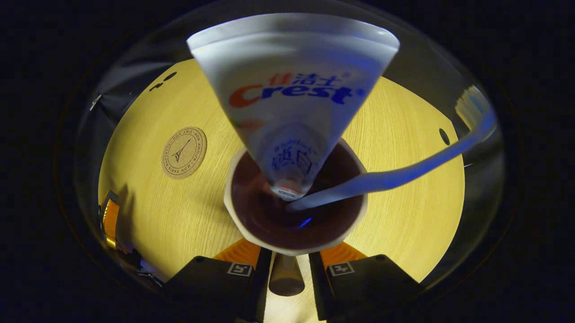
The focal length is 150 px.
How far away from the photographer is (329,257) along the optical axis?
80 millimetres

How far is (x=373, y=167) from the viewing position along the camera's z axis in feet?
0.553

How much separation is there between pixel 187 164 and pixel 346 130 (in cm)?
23.4

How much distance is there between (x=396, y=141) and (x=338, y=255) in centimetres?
20.8

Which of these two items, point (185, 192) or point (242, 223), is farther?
point (185, 192)

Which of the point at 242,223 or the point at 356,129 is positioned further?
the point at 356,129

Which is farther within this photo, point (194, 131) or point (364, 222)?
point (194, 131)

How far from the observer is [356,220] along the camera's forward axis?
6.5cm

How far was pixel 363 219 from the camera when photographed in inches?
5.84

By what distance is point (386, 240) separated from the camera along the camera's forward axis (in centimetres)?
13.6

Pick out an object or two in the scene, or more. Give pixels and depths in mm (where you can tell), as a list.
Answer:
- coaster [184,152]: 177 mm
- pale toothbrush [404,172]
- white toothpaste tube [292,98]
- beige cup [359,215]: 66 mm

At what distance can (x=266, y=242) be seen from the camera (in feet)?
0.211

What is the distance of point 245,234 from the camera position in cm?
6.1

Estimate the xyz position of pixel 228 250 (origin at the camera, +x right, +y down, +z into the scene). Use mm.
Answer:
(-46, 76, 88)

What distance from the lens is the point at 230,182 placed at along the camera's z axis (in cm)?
6.7

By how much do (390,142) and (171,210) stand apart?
35.2 cm

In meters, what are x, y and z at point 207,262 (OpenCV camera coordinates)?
(-0.051, 0.071, 0.061)

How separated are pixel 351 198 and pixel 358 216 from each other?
0.015m
